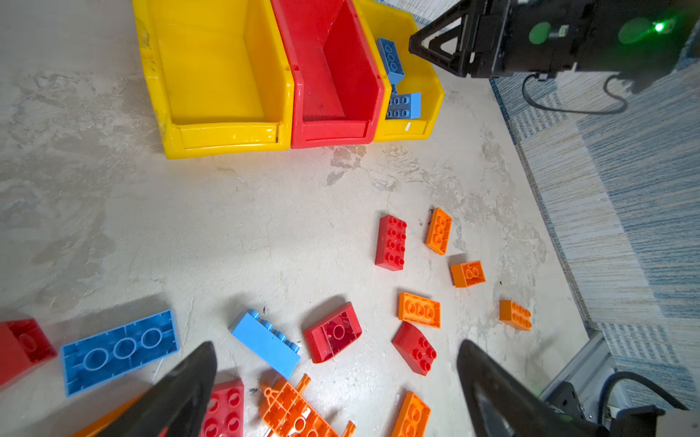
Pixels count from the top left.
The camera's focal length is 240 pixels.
How far past the fingertips, in the pointing direction, is the pale blue brick near (265, 345) in centimetres? Still 7.8 centimeters.
Camera view: the upturned dark blue brick near (119, 348) left or right of the gripper? Confirmed: left.
how far left or right do the fingers have to go to be in line with the pale blue brick near (265, 345)
I need it in centimetres. 6.3 centimeters to the left to line up with the pale blue brick near (265, 345).
Along the approach direction, how far is the upturned dark blue brick near (119, 348) past the fingertips in centimetres? Close to 5.5 centimeters.
